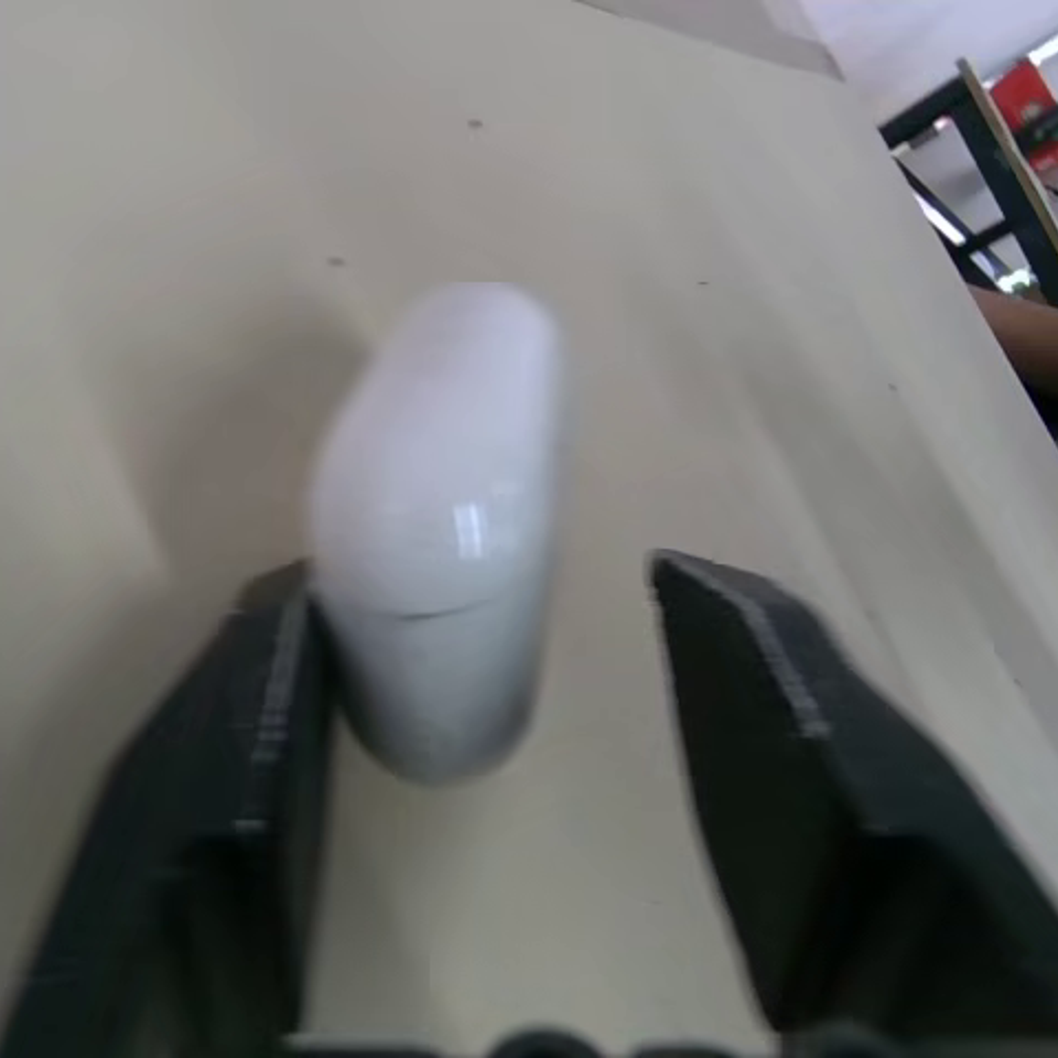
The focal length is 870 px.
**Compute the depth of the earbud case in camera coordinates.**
roughly 7.7 centimeters

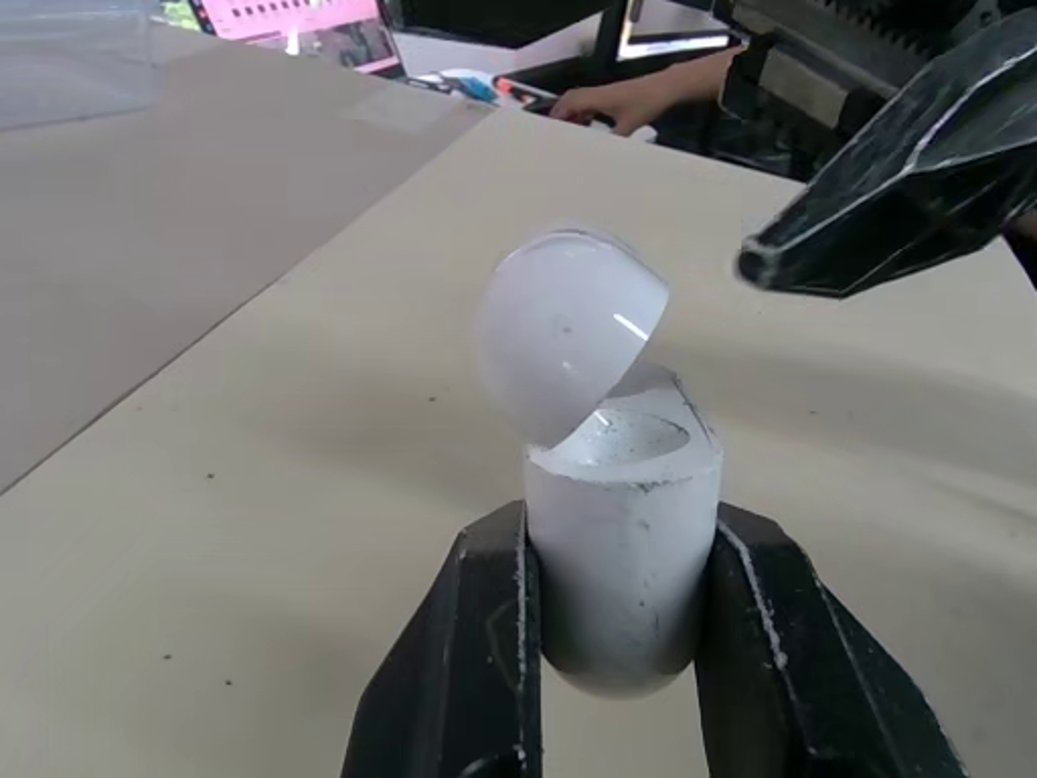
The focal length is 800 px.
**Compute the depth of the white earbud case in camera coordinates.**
roughly 7.5 centimeters

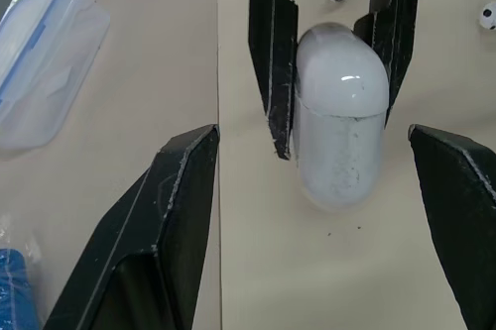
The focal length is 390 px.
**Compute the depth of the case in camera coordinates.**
roughly 9.9 centimeters

